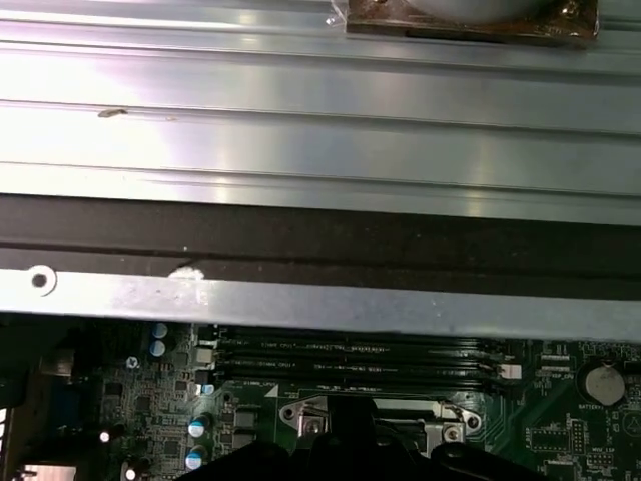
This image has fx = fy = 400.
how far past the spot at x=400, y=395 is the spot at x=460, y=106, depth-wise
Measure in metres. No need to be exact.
Something like 0.05m.

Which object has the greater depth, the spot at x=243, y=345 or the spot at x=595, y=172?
The spot at x=595, y=172 is further.

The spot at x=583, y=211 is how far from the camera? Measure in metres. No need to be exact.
I'd say 0.24m.

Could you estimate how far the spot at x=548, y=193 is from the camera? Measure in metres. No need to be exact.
Roughly 0.25m.

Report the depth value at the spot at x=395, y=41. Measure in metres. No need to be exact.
I'd say 0.26m.

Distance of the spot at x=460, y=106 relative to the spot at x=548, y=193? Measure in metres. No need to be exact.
Somewhere around 0.08m.

